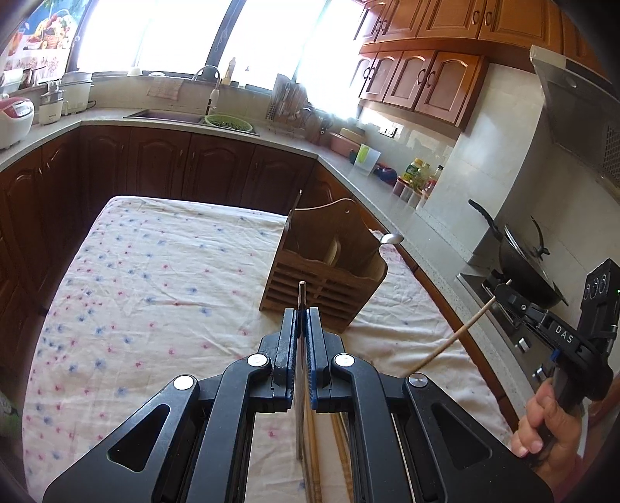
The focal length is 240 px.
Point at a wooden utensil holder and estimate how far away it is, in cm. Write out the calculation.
Pixel: (329, 271)
Opposite edges: (277, 245), (383, 280)
Size in the image = sqrt((383 - 277)**2 + (280 - 245)**2) = 112 px
True size ~ 14.7 cm
Distance from the camera = focal length * true size / size in the image = 240 * 14.7 / 112 = 31.5 cm
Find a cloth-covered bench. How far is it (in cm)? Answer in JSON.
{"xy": [155, 271], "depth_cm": 33.1}
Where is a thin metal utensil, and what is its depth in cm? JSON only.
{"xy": [301, 294], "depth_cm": 13.9}
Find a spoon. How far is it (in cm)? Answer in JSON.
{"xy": [391, 239], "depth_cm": 32.2}
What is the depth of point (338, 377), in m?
0.070
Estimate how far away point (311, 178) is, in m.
1.336
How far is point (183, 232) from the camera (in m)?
0.429
